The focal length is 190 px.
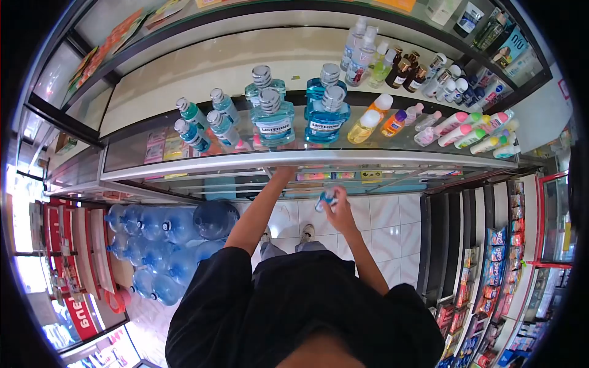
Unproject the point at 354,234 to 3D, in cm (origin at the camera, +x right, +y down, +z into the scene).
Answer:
(16.5, 12.9, 49.5)

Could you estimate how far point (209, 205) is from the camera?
110.9 centimetres

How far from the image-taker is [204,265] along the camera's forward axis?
1.013ft

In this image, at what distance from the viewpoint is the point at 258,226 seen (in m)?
0.416

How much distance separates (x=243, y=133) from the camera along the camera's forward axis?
61.8cm

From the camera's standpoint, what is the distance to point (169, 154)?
629 millimetres

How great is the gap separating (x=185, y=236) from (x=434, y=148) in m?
1.370

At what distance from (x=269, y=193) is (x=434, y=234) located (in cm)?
146.1

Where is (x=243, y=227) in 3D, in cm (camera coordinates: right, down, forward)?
(-11.5, 8.6, 40.3)

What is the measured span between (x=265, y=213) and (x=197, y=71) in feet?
1.364

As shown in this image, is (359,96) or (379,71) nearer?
(379,71)

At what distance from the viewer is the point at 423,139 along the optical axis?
1.276 ft

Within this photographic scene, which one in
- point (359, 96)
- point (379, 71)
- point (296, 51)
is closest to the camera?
point (379, 71)

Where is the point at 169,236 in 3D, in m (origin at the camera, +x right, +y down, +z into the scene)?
(-0.853, 0.330, 1.043)

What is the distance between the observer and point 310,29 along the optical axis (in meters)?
0.416

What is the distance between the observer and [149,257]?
0.965 m

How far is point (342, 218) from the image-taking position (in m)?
0.507

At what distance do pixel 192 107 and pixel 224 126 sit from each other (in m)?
0.106

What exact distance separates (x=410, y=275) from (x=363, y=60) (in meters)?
1.723

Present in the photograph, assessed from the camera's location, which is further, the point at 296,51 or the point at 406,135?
the point at 406,135

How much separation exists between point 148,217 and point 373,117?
5.014 feet

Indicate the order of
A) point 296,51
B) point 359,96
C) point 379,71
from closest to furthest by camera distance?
point 379,71 < point 296,51 < point 359,96
